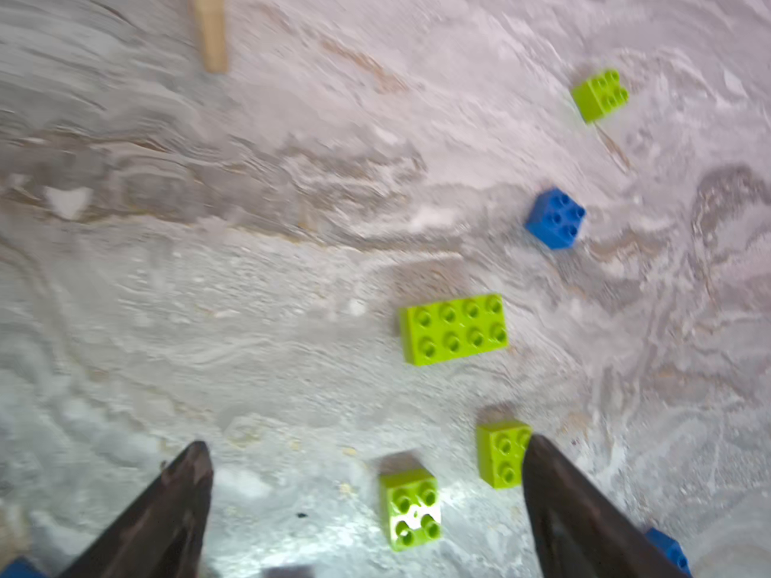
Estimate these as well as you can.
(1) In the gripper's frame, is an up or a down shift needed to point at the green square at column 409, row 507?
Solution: For pointing at the green square at column 409, row 507, the required vertical shift in the gripper frame is down.
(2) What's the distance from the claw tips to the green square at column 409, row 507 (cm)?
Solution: Straight-line range from the fingertips to the green square at column 409, row 507: 17.2 cm.
